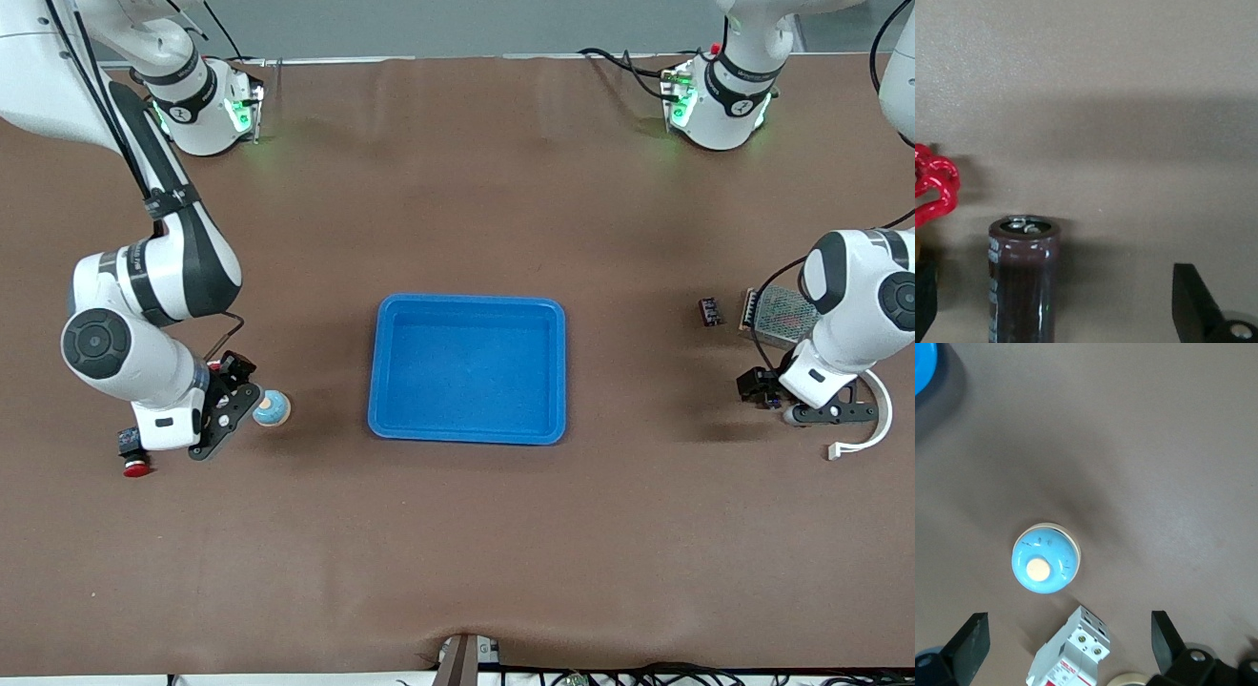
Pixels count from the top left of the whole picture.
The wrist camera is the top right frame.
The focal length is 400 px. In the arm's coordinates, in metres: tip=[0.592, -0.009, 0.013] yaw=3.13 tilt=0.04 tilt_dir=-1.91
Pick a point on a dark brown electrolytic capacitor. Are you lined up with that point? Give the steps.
Dark brown electrolytic capacitor: pixel (1022, 295)
Going straight down, the gripper lands at: (1053, 285)
Offset right in the picture ≈ -0.011 m
Offset up in the picture ≈ 0.001 m
Picture right, in the arm's axes = (cos(yaw), sin(yaw)) = (cos(3.13), sin(3.13)) = (-1.000, 0.012)
Picture up, in the arm's axes = (-sin(yaw), cos(yaw)) = (-0.012, -1.000)
Move = offset right × picture right + offset up × picture up = -0.011 × (-1.000, 0.012) + 0.001 × (-0.012, -1.000) = (0.011, -0.001) m
New position = tip + move = (0.592, -0.009) + (0.011, -0.001) = (0.603, -0.010) m
Distance to move = √(0.011² + (-0.001)²) = 0.011 m
Lined up (within 0.02 m)? 0.011 < 0.02, so yes
